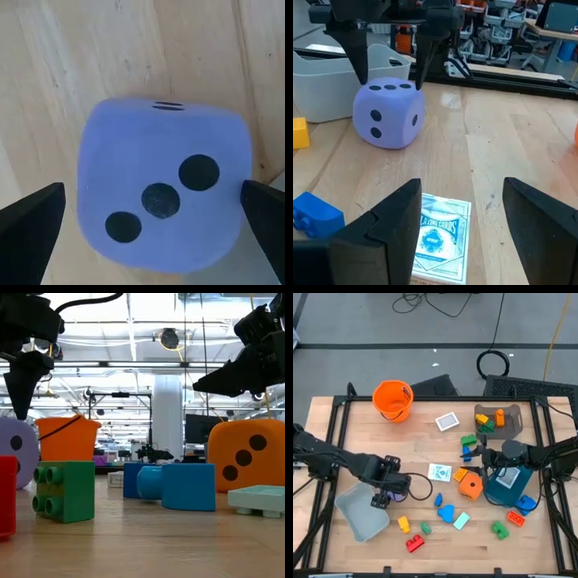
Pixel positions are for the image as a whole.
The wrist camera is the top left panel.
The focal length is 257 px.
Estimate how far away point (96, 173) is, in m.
0.114
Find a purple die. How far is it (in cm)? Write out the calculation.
Pixel: (161, 201)
Edge pixels: (78, 178), (239, 193)
Apparent span = sqrt((239 - 78)^2 + (193 - 178)^2) = 162 px
Actual span: about 7.0 cm
Distance from the camera = focal length * actual span / apparent span = 257 * 7.0 / 162 = 11.1 cm
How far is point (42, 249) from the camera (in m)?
0.086
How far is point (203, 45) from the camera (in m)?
0.168
